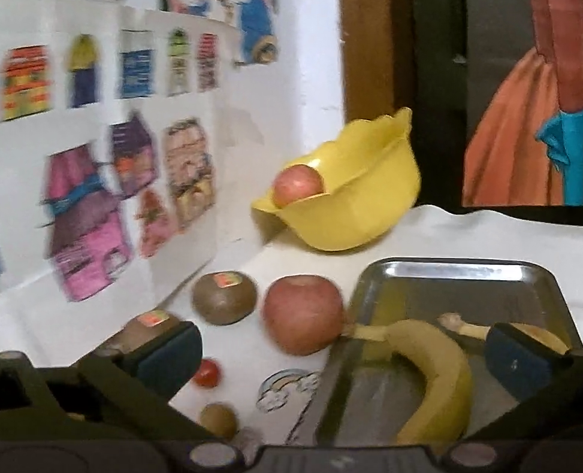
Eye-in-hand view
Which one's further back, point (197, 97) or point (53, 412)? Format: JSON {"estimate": "point (197, 97)"}
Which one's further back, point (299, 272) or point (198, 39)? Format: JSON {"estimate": "point (299, 272)"}
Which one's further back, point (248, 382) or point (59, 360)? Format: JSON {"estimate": "point (248, 382)"}
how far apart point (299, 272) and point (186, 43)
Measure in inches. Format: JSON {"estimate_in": 10.9}
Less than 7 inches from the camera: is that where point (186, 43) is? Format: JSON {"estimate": false}
